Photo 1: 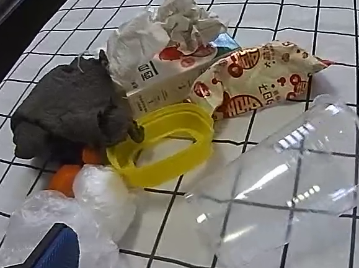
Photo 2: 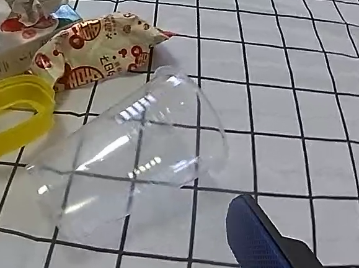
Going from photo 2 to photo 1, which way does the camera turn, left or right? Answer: left
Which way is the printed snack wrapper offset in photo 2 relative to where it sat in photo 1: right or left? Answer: left
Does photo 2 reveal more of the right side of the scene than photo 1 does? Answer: yes
